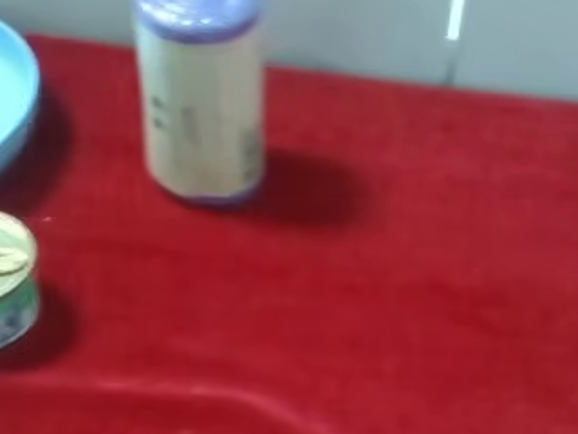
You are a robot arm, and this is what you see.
**Question:** What's the distance from my viewpoint to the surface at column 510, row 364? Report lengths in centimeters. Format: JSON
**Answer:** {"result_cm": 52.3}

**Question:** Please report the distance between the lens and the surface at column 168, row 290. Report lengths in centimeters. Format: JSON
**Answer:** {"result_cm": 55.6}

**Question:** Please compare the surface at column 524, row 335 and the surface at column 83, row 28 and say which is nearer to the camera. Format: JSON
**Answer:** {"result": "surface at column 524, row 335"}

**Question:** Estimate how far from the lens the surface at column 288, row 114 is. Report lengths in centimeters. Format: JSON
**Answer:** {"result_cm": 68.0}

**Question:** Which of these is closer to the viewer: the surface at column 224, row 64 or the surface at column 560, row 0? Format: JSON
**Answer:** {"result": "surface at column 224, row 64"}

